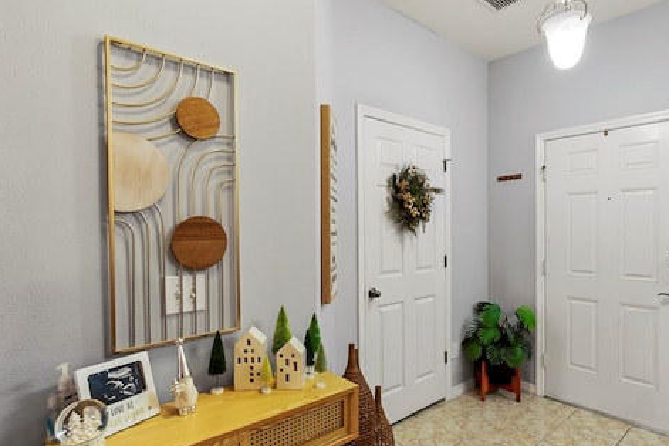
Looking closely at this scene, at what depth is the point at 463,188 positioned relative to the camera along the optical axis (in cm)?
301

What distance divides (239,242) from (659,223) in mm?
2523

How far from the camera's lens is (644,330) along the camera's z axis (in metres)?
2.33

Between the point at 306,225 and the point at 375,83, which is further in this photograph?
the point at 375,83

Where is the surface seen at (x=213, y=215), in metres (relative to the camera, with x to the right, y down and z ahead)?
(-0.38, -0.02, 1.35)

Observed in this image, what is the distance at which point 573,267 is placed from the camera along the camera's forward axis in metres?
2.66

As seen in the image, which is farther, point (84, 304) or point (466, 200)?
point (466, 200)

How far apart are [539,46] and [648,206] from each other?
4.69 ft

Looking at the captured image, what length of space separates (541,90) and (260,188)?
2.47m

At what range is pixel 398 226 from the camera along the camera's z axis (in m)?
2.59

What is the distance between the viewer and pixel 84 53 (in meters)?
1.16

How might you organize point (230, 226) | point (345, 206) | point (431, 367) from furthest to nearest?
1. point (431, 367)
2. point (345, 206)
3. point (230, 226)

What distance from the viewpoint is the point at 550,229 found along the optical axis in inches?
110

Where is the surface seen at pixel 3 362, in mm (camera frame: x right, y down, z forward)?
(-793, 342, 1055)

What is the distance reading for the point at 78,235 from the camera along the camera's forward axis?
1147 millimetres

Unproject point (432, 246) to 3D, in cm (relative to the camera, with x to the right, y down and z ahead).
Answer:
(72, 17, 279)

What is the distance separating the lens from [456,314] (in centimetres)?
294

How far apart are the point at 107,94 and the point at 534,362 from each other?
3106mm

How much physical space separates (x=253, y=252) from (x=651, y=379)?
264cm

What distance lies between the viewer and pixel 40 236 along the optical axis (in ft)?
3.60

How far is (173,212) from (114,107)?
33 cm

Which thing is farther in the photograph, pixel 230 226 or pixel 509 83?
pixel 509 83

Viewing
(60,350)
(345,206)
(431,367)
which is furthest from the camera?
(431,367)
